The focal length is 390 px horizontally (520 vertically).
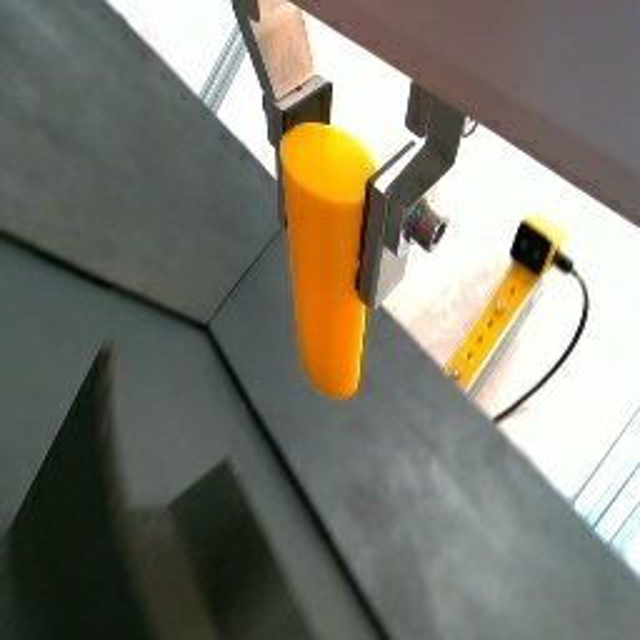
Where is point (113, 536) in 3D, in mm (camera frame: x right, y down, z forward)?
(-65, 53, 127)

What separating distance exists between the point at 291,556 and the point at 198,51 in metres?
0.964

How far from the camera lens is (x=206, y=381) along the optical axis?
1.263 ft

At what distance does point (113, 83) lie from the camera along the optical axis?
381 millimetres

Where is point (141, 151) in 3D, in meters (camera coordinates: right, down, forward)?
(-0.177, -0.133, 0.401)

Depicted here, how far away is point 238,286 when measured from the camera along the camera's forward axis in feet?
1.665

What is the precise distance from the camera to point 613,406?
0.432 m

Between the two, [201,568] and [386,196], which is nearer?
[386,196]

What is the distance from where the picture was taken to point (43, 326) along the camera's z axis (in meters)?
0.269

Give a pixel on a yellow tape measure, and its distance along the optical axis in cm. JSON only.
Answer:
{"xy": [506, 296], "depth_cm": 47.9}

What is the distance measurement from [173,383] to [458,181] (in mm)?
449

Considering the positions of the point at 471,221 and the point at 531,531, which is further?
the point at 471,221

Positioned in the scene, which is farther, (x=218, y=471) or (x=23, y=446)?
(x=218, y=471)

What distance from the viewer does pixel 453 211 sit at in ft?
1.849

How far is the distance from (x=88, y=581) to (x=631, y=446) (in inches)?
18.66

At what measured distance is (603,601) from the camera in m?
0.310

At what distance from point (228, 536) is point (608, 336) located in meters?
0.461

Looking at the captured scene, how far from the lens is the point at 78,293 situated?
32.9 centimetres
